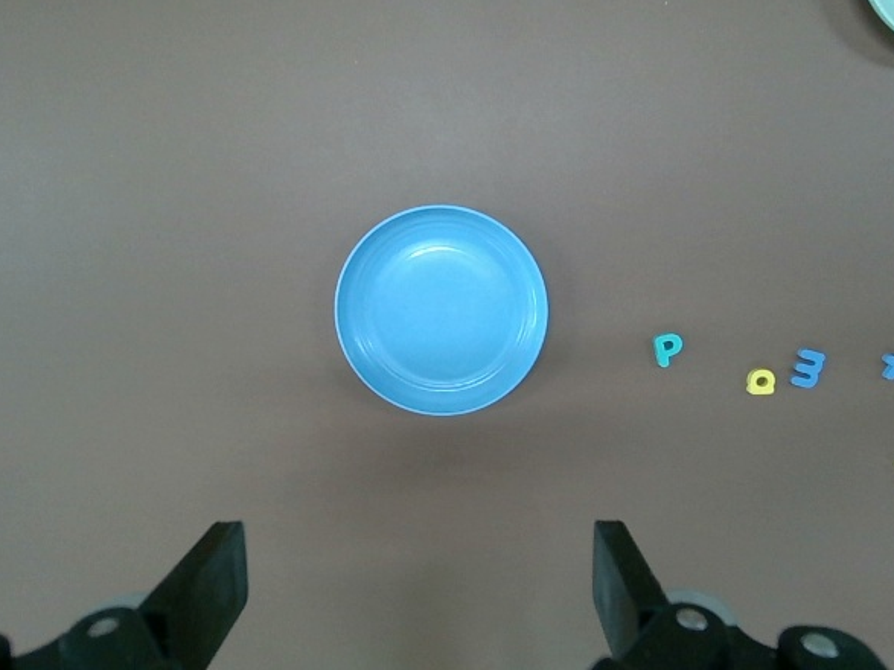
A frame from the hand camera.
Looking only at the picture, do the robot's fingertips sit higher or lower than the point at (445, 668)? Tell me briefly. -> In the picture, the robot's fingertips appear higher than the point at (445, 668).
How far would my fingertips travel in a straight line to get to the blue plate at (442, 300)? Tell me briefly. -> The gap is 405 millimetres.
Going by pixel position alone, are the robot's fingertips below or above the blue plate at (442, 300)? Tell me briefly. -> In the shot, the robot's fingertips are below the blue plate at (442, 300).
